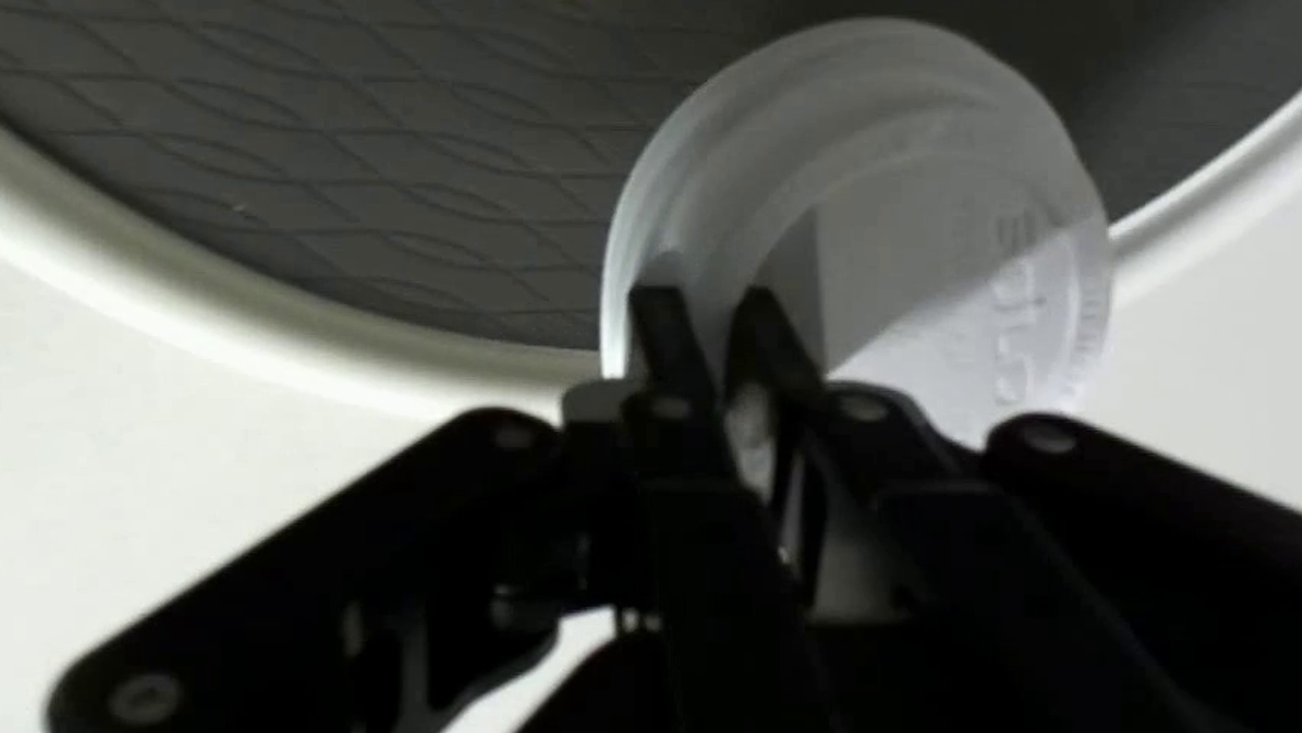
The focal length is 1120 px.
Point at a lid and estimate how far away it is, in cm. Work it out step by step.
Pixel: (916, 151)
Edge pixels: (631, 174), (1110, 265)
Size in the image = √((1110 − 631)² + (265 − 174)²) = 488 px
True size ≈ 7.5 cm
Depth = focal length × true size / size in the image = 1120 × 7.5 / 488 = 17.2 cm
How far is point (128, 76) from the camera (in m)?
0.189
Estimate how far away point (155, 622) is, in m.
0.092
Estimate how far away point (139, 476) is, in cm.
24.1
